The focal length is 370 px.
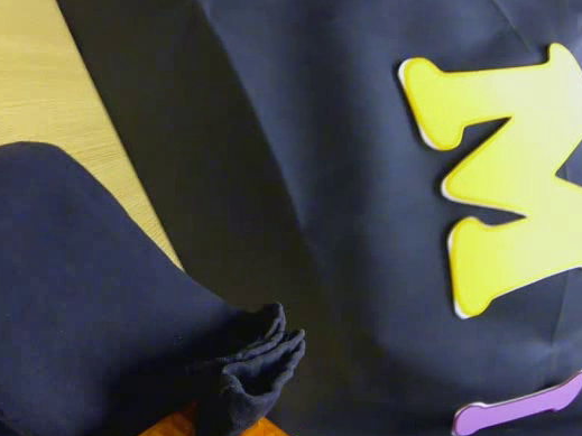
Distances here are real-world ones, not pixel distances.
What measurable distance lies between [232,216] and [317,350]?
21.4 centimetres

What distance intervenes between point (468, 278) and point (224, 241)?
0.289 meters

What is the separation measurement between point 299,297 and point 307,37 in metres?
0.320

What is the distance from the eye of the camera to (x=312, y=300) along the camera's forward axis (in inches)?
15.75

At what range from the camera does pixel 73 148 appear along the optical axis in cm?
32.9

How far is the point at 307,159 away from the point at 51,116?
27.6cm

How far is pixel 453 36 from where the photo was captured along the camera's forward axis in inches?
12.51

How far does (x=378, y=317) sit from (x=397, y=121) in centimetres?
24.4

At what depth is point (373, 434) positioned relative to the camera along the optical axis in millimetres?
459

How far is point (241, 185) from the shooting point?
37.1 cm

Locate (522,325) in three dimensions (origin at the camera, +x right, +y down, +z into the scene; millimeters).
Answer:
(319, 144, 391)

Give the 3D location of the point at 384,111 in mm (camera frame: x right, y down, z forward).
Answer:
(97, -124, 344)

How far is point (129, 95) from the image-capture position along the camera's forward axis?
0.353 metres

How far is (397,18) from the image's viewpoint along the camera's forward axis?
1.030 ft

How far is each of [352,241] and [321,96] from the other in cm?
17.1

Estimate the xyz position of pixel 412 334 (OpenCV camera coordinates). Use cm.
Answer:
(15.0, 15.1, 39.3)

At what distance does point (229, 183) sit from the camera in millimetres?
371

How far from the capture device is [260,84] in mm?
336
